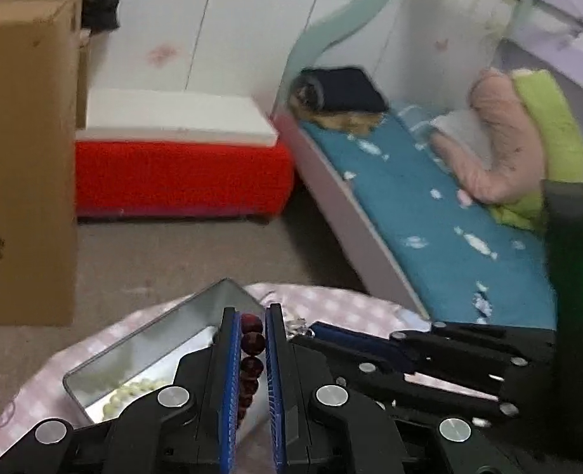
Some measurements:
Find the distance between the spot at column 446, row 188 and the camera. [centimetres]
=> 139.6 centimetres
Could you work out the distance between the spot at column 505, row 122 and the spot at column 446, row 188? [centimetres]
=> 36.8 centimetres
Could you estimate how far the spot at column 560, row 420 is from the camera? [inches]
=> 3.6 inches
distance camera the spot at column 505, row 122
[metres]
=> 1.319 metres
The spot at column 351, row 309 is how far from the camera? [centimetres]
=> 39.6 centimetres
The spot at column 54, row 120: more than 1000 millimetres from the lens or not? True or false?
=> false
